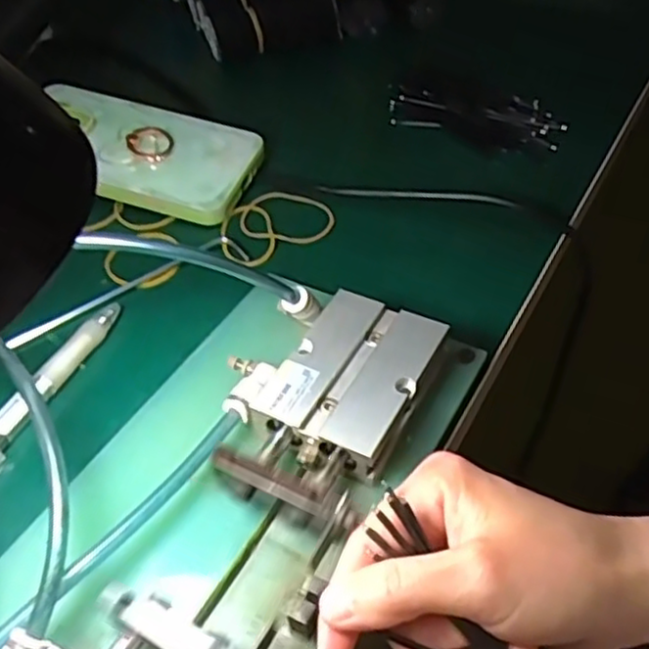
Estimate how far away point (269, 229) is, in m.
0.391
